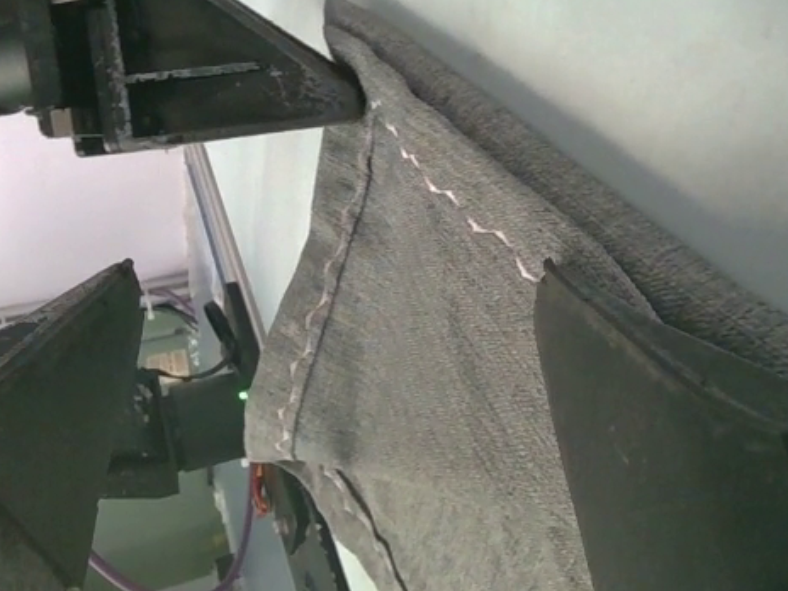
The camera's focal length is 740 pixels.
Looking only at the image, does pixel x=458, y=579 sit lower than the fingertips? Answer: yes
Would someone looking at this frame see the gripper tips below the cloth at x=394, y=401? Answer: no
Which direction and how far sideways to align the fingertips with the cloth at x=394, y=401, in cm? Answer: right 2.0
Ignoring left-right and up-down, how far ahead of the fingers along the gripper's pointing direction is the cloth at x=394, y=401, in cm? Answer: 2.4
